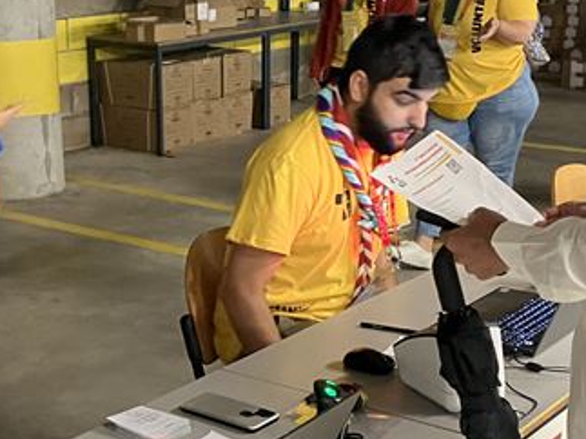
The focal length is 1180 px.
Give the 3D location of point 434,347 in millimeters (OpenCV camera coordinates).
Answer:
(266, 240, 2211)

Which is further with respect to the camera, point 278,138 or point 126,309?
point 126,309

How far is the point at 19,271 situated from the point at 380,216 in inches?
121

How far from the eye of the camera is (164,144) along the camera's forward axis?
8194 mm

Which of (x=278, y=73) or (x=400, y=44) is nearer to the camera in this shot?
(x=400, y=44)

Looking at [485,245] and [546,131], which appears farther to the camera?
[546,131]

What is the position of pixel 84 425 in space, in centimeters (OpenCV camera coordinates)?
(-70, 69, 391)

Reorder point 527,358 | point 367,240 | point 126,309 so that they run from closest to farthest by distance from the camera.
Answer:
point 527,358
point 367,240
point 126,309

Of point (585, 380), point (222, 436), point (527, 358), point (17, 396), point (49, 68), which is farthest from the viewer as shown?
point (49, 68)

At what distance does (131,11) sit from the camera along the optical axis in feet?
28.1

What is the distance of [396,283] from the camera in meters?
3.13

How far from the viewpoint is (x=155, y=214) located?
6.67m

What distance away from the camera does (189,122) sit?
8.51 m

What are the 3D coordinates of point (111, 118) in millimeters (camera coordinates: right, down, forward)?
(-1291, -714, 8445)

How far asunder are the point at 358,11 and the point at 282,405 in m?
3.88

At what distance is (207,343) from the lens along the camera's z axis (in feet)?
9.58

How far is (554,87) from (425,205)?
1015 cm

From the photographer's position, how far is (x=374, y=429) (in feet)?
6.98

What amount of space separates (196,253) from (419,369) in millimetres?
838

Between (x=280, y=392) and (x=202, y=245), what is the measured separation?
27.6 inches

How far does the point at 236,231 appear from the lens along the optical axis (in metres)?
2.70

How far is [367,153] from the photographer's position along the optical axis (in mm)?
2864

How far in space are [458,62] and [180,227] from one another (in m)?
2.04
